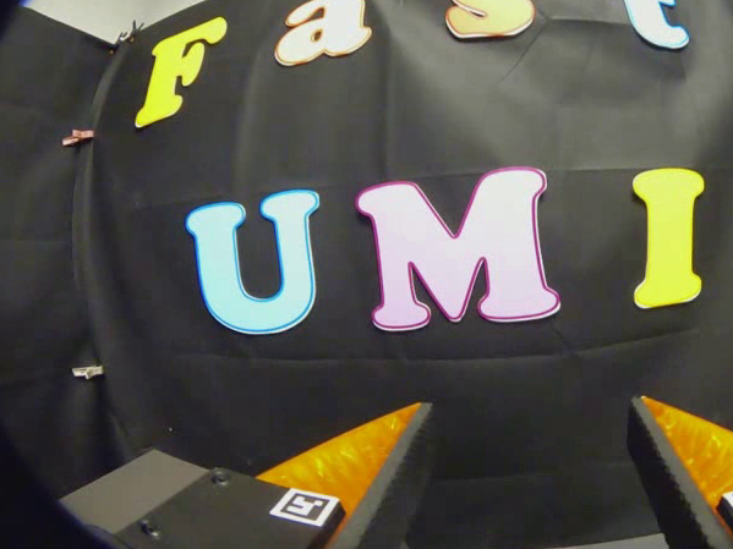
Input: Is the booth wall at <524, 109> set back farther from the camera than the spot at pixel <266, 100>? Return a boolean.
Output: False
